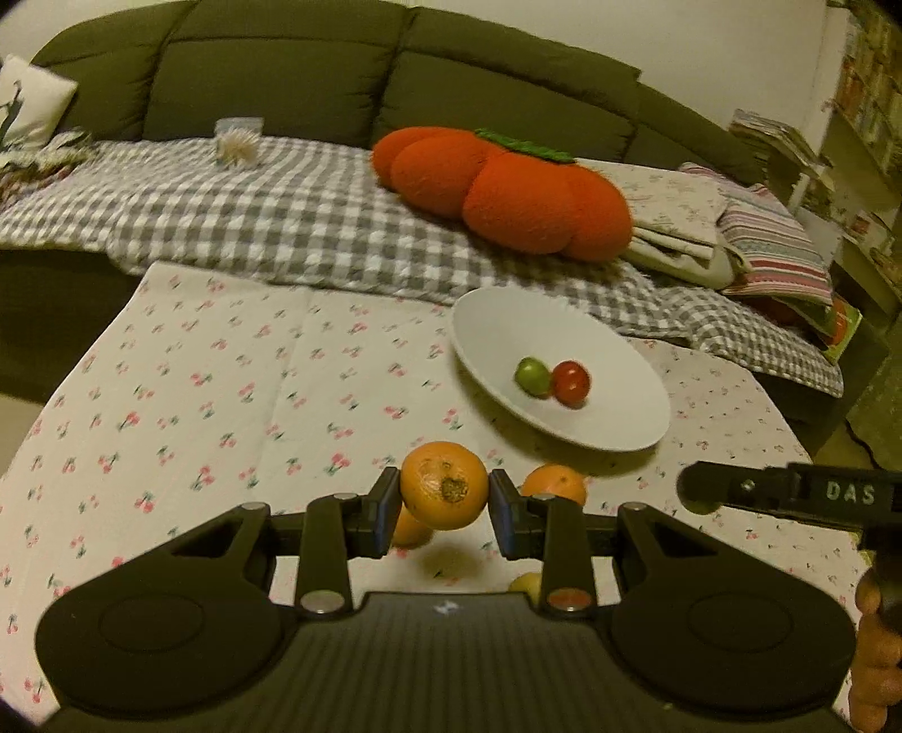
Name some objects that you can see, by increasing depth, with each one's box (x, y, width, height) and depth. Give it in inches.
1. green lime: [515, 357, 36, 41], 13.0 in
2. red tomato: [552, 361, 39, 46], 13.2 in
3. white plate: [452, 286, 218, 166], 13.6 in
4. orange pumpkin pillow: [372, 127, 260, 136], 15.9 in
5. checkered blanket: [0, 138, 842, 257], 15.9 in
6. striped pillow: [680, 164, 153, 142], 22.9 in
7. folded beige cloth: [633, 226, 81, 35], 23.1 in
8. folded beige cloth: [621, 236, 121, 54], 23.8 in

